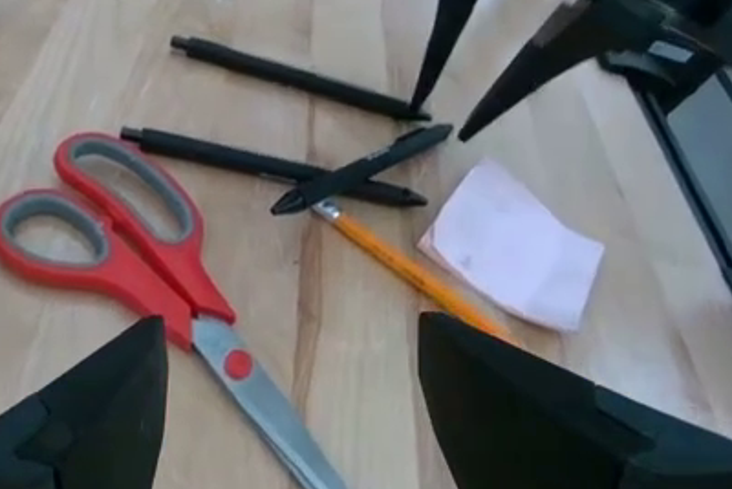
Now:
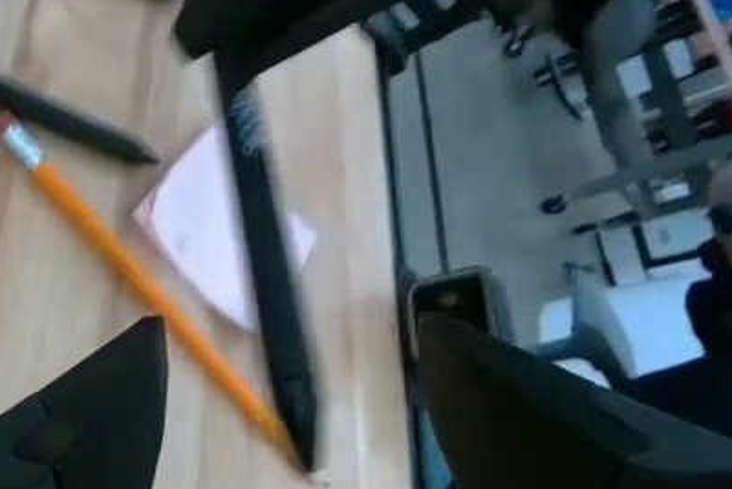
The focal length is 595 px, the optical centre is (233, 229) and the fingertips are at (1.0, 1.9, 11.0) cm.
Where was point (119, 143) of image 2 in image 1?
[394, 194]
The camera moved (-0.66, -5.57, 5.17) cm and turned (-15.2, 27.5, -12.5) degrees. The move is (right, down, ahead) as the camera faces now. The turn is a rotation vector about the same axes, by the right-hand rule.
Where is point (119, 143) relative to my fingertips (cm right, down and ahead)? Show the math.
Same point in image 1: (394, 194)
Lens distortion: small
Corrected for the turn = (394, 194) rotated by (15.2, -27.5, 12.5) degrees = (126, 35)
Shift in y = 35 − 143 = -108 px
Pixels from centre = 35 − 229 = -194 px
Depth = (focal length × move down − pixels from centre × move ahead) ÷ shift = (595 × (-5.57) − (-194) × 5.17) ÷ (-108) = (-3314.15 − (-1002.98)) ÷ (-108) = -2311.17 ÷ (-108) = 21.4 cm
Right of the camera = (x − centre x) × depth ÷ focal length = (119 − 233) × 21.4 ÷ 595 = -4.1 cm
Down from the camera = (y − centre y) × depth ÷ focal length = (143 − 229) × 21.4 ÷ 595 = -3.1 cm
From the fingertips = (right, down, depth) − fingertips = (-4.1, -3.1, 21.4) − (1.0, 1.9, 11.0) = (-5.1, -5.0, 10.4) cm
If I closed now, would that point be between the fingertips? no
